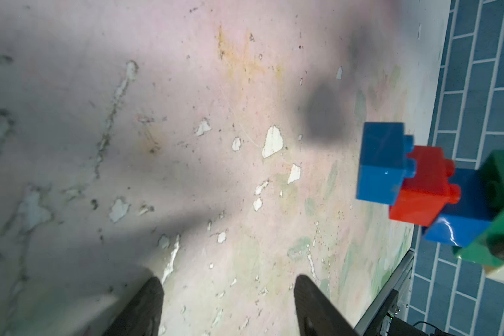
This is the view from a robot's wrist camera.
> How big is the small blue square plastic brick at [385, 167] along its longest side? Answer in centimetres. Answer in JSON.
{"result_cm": 4.4}
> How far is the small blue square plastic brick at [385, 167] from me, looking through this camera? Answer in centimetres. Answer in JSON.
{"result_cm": 11.3}
